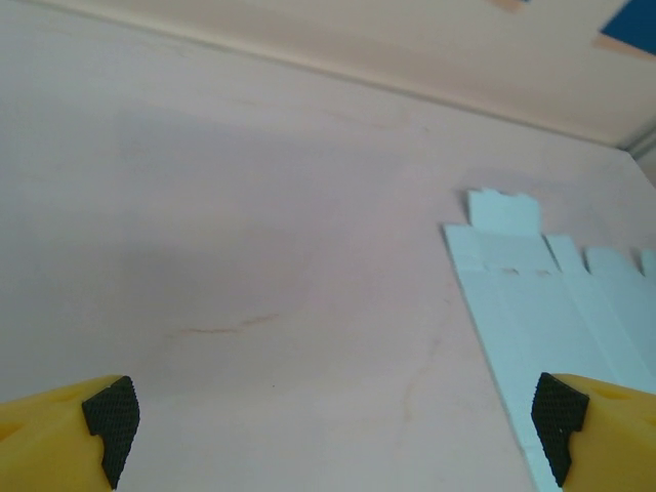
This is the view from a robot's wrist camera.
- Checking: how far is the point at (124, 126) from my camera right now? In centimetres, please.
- 30.3cm
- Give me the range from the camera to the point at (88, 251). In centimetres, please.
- 24.2cm
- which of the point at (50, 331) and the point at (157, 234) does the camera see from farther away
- the point at (157, 234)
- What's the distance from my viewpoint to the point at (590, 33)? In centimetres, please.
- 49.7cm
